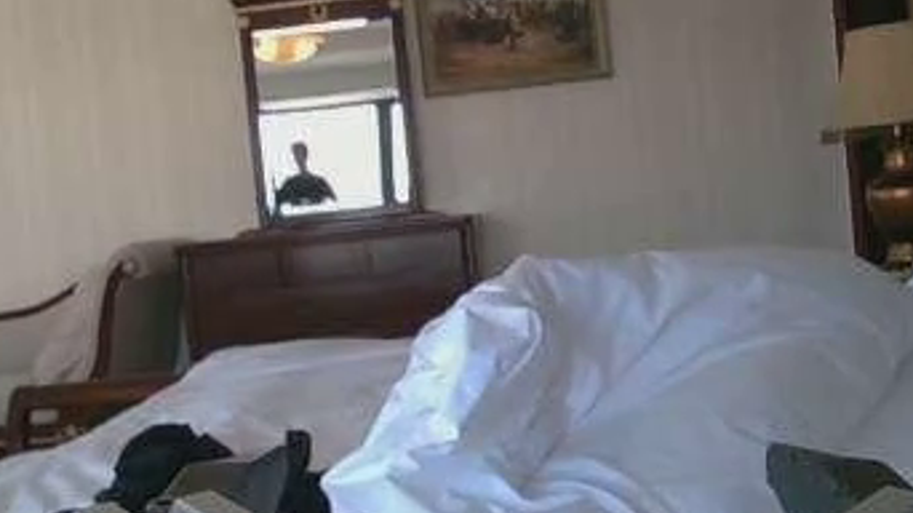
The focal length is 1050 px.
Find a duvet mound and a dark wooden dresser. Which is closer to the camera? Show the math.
Duvet mound: pixel (588, 410), depth ≈ 114.2 cm
Dark wooden dresser: pixel (380, 276), depth ≈ 399.0 cm
Depths: 114.2 < 399.0
Answer: duvet mound
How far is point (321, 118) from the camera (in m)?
4.421
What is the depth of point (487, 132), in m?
4.425
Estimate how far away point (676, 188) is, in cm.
439.1
